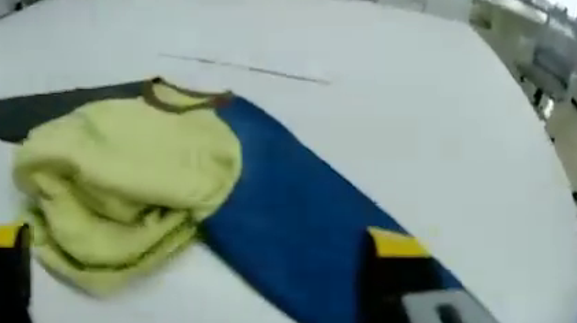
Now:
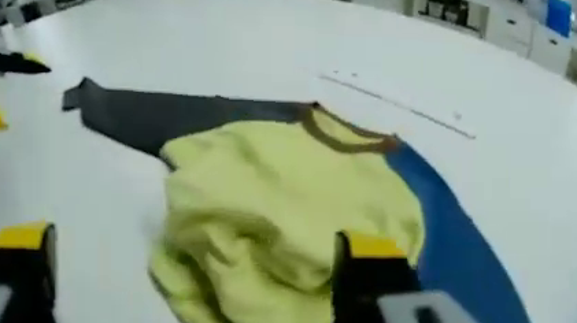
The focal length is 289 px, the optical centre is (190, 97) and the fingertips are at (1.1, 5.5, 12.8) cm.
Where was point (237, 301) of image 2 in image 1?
[66, 234]
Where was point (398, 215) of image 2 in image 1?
[216, 154]
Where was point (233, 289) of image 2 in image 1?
[61, 224]
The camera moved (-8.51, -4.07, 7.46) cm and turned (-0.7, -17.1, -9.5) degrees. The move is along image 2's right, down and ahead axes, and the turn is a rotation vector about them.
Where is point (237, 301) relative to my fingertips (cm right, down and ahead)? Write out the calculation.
Match in image 1: (66, 234)
Lens distortion: too large to triangulate
Depth ≈ 15.6 cm
Right of the camera ≈ 3.2 cm
Down from the camera ≈ 13.7 cm
Offset = (right, down, depth) - fingertips = (3.2, 13.7, 15.6) - (1.1, 5.5, 12.8) = (2.1, 8.2, 2.8) cm
Between the fingers? no
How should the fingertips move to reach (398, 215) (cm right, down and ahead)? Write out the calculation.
Match in image 1: (216, 154)
Lens distortion: too large to triangulate
Depth ≈ 19.1 cm
Right of the camera ≈ 18.4 cm
Down from the camera ≈ 10.5 cm
Offset = (right, down, depth) - fingertips = (18.4, 10.5, 19.1) - (1.1, 5.5, 12.8) = (17.3, 5.0, 6.3) cm
Between the fingers? no
